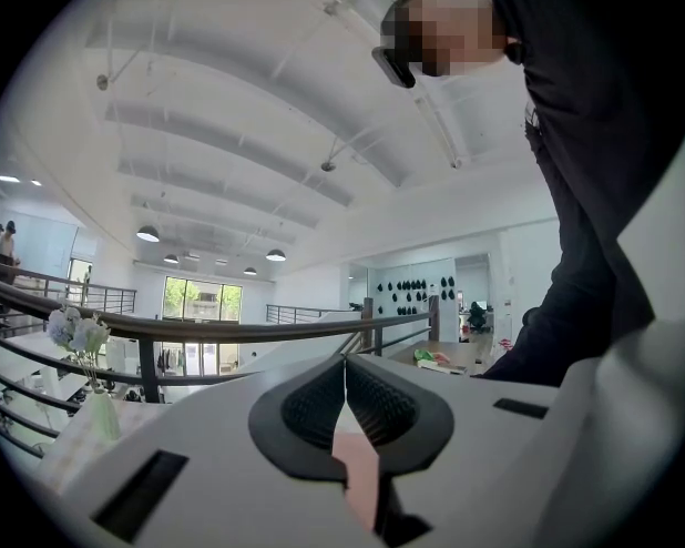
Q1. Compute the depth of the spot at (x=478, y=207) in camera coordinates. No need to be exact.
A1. 213 centimeters

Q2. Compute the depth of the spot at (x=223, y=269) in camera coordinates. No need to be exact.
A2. 546 centimeters

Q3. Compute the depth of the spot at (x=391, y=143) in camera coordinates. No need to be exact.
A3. 227 centimeters

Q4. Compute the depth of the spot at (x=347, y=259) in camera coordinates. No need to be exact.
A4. 394 centimeters

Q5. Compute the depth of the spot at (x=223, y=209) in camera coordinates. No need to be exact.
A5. 381 centimeters

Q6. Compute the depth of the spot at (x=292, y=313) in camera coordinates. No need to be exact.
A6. 540 centimeters

